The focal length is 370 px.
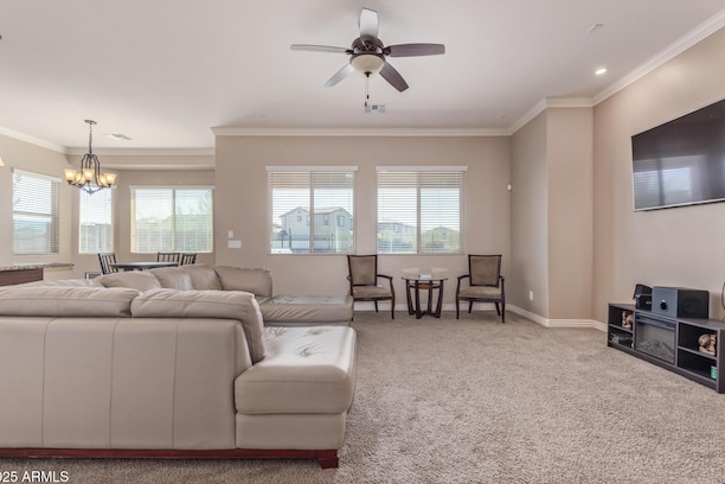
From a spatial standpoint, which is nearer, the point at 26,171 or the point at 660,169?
the point at 660,169

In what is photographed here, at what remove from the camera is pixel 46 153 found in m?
6.66

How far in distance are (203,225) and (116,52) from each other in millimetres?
4493

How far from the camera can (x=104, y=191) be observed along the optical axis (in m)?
7.54

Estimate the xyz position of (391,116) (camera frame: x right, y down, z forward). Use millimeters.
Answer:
(420, -1814, 5348)

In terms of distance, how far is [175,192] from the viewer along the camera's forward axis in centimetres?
770

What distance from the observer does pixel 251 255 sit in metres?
5.87

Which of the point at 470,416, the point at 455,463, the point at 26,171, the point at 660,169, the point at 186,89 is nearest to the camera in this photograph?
the point at 455,463

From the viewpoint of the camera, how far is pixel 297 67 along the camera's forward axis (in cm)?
386

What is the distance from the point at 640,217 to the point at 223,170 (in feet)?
18.4

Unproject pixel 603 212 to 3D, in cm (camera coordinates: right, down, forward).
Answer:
(294, -35, 447)

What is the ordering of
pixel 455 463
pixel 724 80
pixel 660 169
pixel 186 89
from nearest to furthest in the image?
pixel 455 463
pixel 724 80
pixel 660 169
pixel 186 89

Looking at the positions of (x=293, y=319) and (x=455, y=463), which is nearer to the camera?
(x=455, y=463)

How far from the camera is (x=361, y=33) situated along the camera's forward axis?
280cm

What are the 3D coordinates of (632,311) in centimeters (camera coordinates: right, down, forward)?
(262, 67, 355)

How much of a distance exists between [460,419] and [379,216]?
158 inches

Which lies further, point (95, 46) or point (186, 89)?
point (186, 89)

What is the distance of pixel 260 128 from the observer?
582 cm

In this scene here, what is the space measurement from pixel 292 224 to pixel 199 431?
14.6 feet

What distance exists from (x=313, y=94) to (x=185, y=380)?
378 cm

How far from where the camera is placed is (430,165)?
592 centimetres

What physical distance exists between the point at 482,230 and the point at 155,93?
494 centimetres

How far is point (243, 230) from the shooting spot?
5.86 meters
